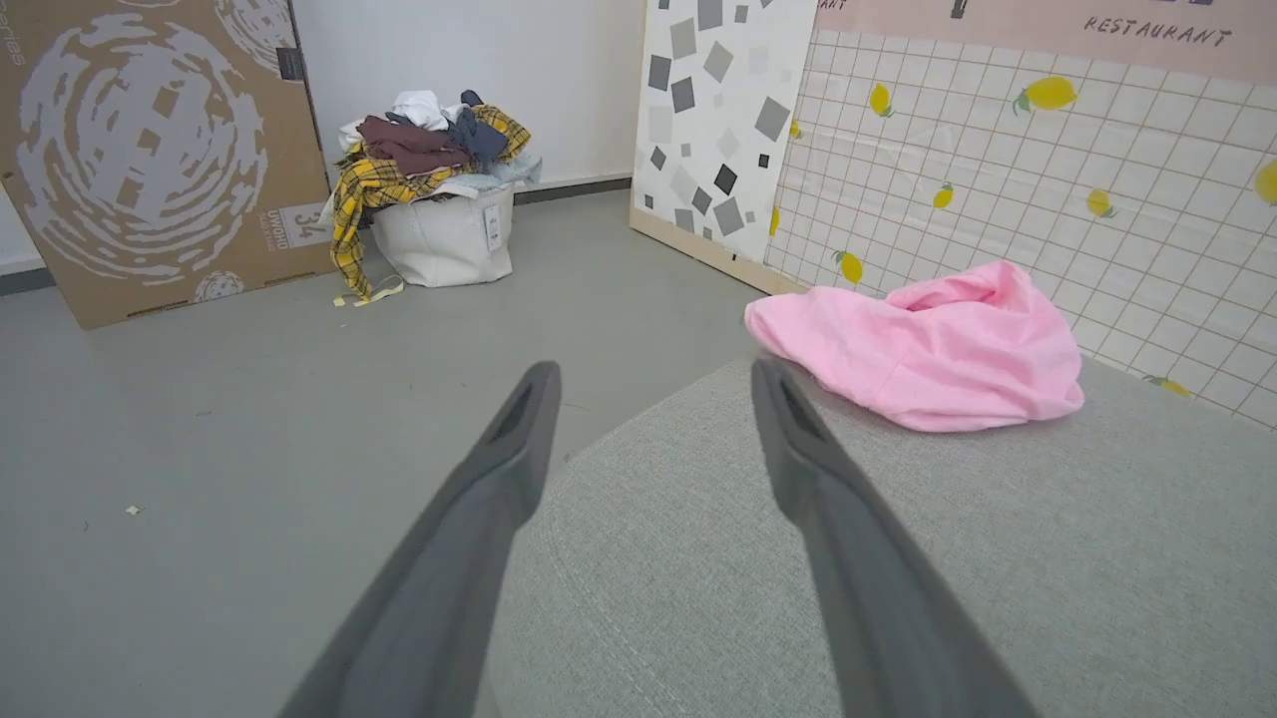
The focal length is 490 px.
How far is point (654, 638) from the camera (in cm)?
23.0
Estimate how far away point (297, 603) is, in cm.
59.6
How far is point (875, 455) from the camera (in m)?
0.323
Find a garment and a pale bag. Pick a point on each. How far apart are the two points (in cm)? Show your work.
Garment: at (951, 355), depth ≈ 34.9 cm
Pale bag: at (441, 237), depth ≈ 119.8 cm
Gap in the image plane ≈ 75.0 cm
Depth gap = 119.8 − 34.9 = 84.9 cm
Distance = √(gap in the image plane² + depth gap²) = √(75.0² + 84.9²) = 113.3 cm
